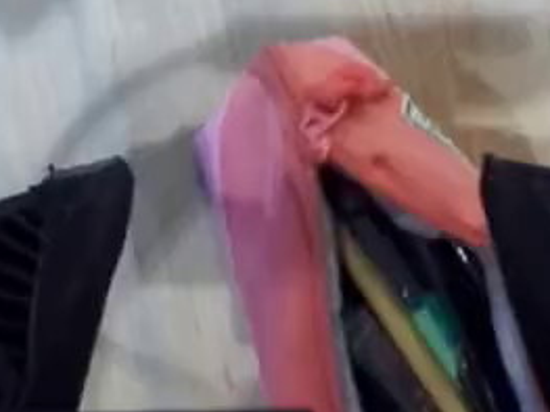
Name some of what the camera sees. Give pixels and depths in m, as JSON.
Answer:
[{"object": "pens", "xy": [402, 373], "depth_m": 0.307}]

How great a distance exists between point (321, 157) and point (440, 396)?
0.125 meters

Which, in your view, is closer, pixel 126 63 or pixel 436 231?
pixel 436 231

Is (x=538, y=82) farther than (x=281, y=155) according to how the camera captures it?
Yes

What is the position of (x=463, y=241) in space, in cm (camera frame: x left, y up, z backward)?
(-6.2, -1.2, -25.4)

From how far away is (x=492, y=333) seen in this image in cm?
28.7

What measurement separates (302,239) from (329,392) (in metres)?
0.054

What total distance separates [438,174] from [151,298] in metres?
0.156

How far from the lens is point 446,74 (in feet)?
1.021

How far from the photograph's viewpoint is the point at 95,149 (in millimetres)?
330

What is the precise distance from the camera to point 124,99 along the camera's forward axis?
1.063ft

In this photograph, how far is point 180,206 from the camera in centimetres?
33.3

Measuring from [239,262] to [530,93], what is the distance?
0.453 ft

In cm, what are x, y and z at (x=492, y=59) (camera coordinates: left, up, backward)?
(-9.0, 6.0, -30.8)

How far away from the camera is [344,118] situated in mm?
237

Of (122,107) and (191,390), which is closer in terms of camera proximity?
(122,107)

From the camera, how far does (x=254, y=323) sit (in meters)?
0.276

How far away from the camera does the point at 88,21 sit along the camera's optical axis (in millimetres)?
317
